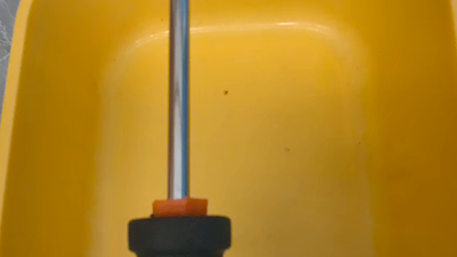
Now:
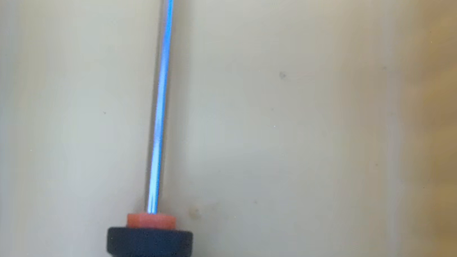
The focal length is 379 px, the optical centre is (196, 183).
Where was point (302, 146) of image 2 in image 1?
[303, 197]
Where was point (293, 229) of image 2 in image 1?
[297, 255]
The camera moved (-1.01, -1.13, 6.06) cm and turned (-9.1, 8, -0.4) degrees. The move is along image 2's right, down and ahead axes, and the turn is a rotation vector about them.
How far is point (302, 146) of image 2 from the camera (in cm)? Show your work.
Same point in image 1: (303, 197)
Lens distortion: small
Without the rotation = (303, 197) rotated by (9.1, -8, 0.4) degrees = (248, 137)
Shift in x = 248 - 302 = -54 px
Pixels from centre = 248 - 196 = 52 px
Depth = (focal length * move right - pixels from centre * move ahead) / shift = (379 * (-1.01) - 52 * 6.06) / (-54) = (-382.79 - 315.12) / (-54) = -697.91 / (-54) = 12.9 cm
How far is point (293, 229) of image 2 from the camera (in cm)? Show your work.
Same point in image 1: (297, 255)
Lens distortion: small
Without the rotation = (297, 255) rotated by (9.1, -8, 0.4) degrees = (240, 193)
Shift in x = 240 - 293 = -53 px
Pixels from centre = 240 - 196 = 44 px
Depth = (focal length * move right - pixels from centre * move ahead) / shift = (379 * (-1.01) - 44 * 6.06) / (-53) = (-382.79 - 266.64) / (-53) = -649.43 / (-53) = 12.3 cm
